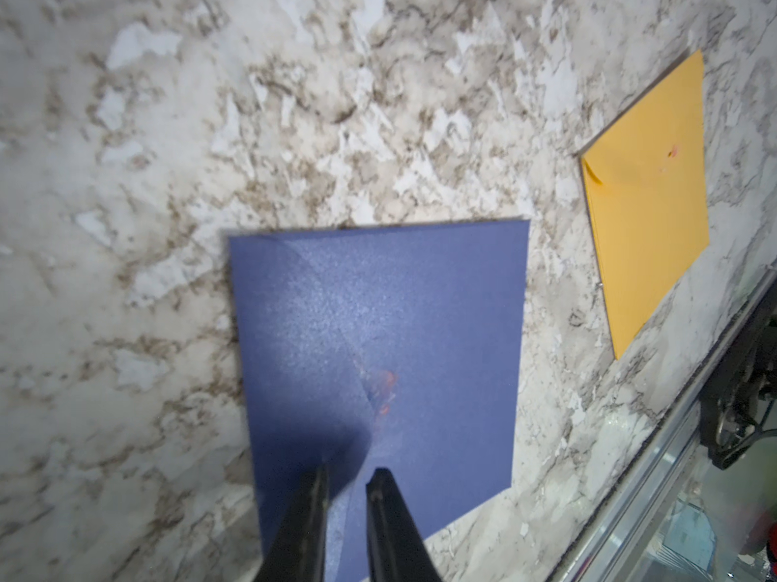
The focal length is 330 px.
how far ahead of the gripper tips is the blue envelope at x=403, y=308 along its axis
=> 2.4 cm
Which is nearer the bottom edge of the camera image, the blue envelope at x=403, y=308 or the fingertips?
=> the fingertips
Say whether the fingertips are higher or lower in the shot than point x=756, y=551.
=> higher
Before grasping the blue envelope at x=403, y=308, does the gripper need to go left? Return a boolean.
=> false
